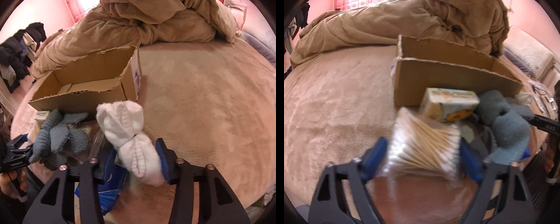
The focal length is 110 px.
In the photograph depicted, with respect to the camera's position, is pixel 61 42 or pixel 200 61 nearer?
pixel 200 61

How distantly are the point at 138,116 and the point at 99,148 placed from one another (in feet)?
0.20

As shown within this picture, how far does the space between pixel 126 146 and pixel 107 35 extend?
0.39 m

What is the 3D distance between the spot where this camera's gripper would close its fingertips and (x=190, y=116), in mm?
83

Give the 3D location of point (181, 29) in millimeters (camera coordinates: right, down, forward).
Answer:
(164, -306, 272)

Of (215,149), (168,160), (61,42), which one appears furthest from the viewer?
(61,42)

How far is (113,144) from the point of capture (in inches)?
3.54

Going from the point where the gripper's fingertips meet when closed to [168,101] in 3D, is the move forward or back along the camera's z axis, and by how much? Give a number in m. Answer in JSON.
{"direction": "forward", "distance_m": 0.031}

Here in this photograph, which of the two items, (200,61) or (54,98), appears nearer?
(54,98)

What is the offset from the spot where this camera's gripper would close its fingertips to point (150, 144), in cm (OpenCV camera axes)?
(1.2, -0.8, -3.6)

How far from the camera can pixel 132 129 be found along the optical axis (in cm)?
9.1

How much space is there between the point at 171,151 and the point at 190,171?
3.0 cm

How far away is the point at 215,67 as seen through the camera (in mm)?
191

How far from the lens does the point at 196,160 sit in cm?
10.3

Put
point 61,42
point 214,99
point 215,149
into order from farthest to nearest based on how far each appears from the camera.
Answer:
point 61,42
point 214,99
point 215,149

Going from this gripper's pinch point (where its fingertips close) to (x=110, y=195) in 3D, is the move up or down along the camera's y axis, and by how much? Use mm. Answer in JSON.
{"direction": "down", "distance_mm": 57}

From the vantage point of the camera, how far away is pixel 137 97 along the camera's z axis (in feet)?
0.57

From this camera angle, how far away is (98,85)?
0.22 m

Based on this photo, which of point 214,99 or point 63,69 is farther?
point 63,69

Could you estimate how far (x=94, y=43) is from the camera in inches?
12.36

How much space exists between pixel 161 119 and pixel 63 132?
0.12 m

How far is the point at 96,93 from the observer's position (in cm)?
10.0

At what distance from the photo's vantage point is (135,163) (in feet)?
0.28

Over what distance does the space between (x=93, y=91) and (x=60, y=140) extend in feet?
0.20

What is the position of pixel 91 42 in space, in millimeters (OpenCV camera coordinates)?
(-167, -266, 309)

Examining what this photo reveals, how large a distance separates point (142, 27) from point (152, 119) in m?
0.35

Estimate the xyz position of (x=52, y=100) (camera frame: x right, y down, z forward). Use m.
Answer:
(-0.126, -0.019, 0.122)
